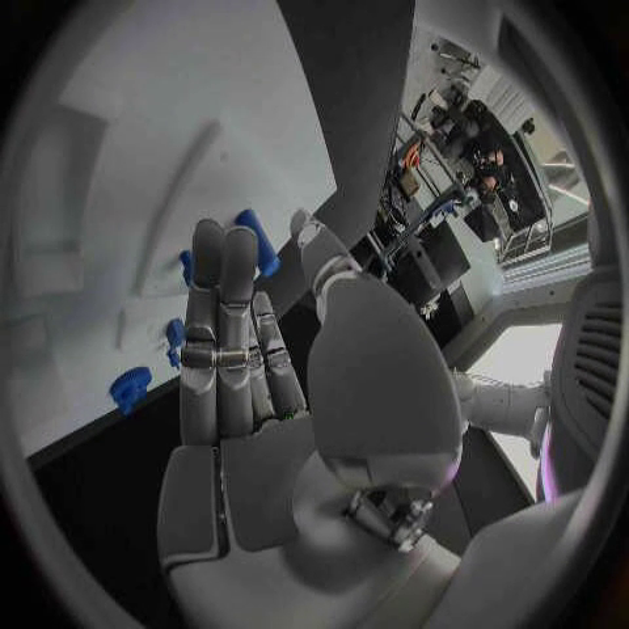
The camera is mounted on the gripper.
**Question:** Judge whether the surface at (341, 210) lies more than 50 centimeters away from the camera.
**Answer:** no

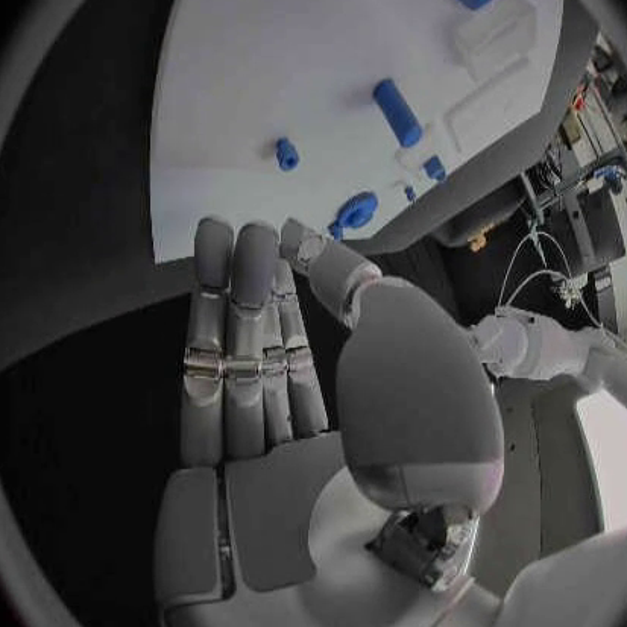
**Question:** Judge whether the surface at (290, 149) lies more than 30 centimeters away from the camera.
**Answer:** no

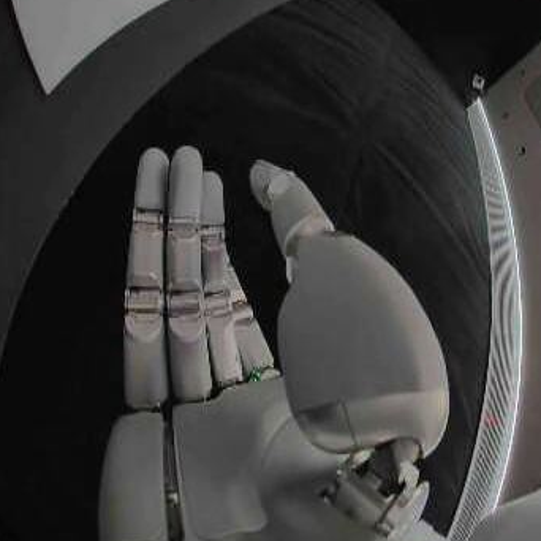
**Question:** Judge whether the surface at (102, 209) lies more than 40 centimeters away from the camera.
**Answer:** no

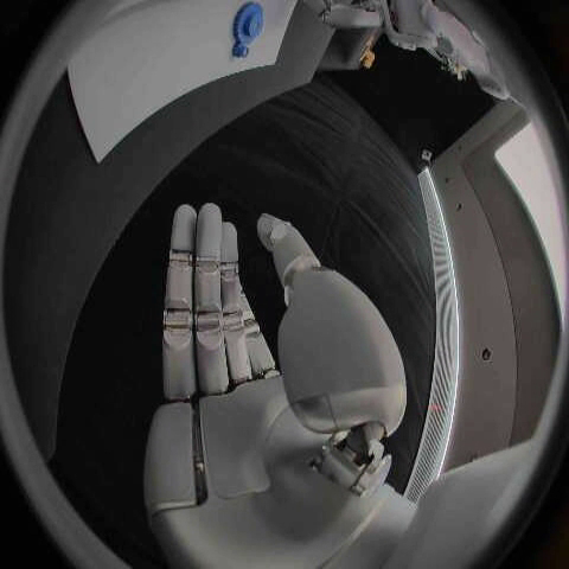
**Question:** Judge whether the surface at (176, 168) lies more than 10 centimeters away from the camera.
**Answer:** yes

